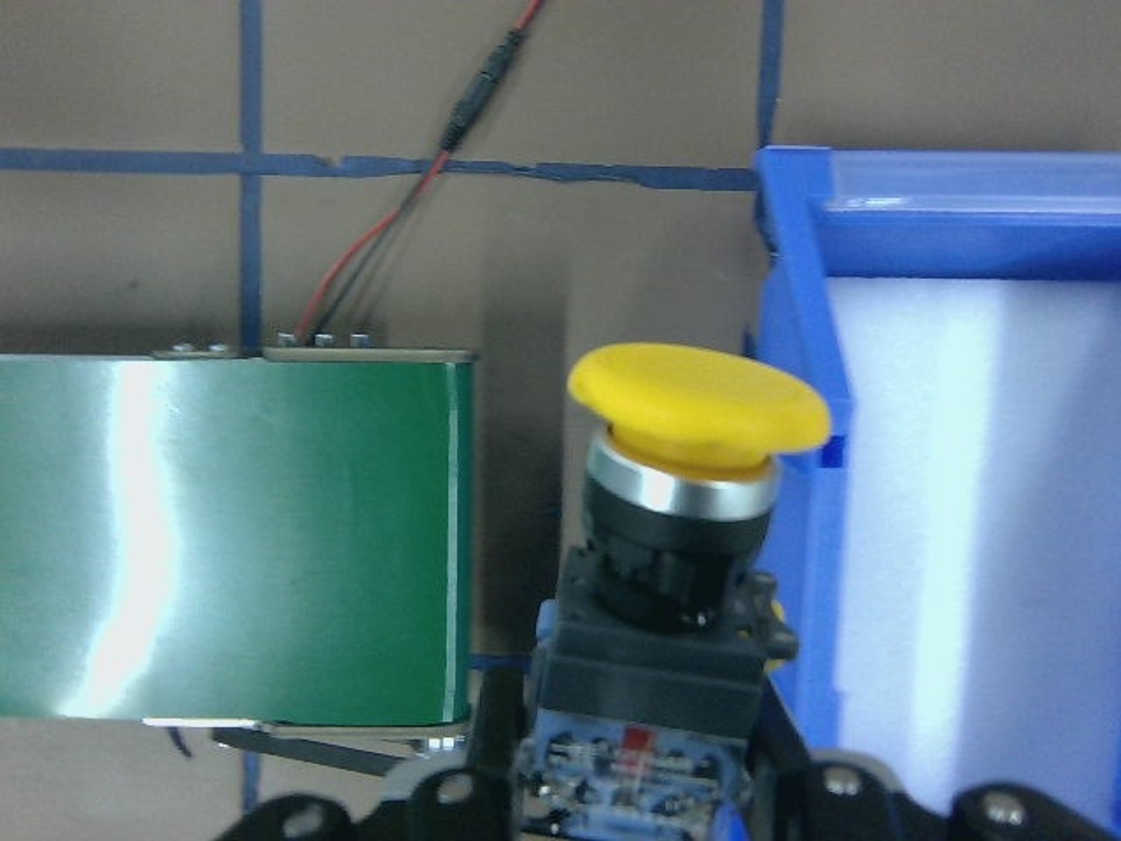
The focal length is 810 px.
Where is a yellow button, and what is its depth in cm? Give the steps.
Pixel: (687, 410)
Endpoints: (569, 391), (828, 434)
Apparent span = √((828 - 569)² + (434 - 391)²) = 263 px
True span ≈ 4.4 cm
Depth = focal length · true span / apparent span = 810 · 4.4 / 263 = 13.6 cm
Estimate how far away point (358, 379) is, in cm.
31.9
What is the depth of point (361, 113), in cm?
37.6
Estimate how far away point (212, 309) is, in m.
0.387
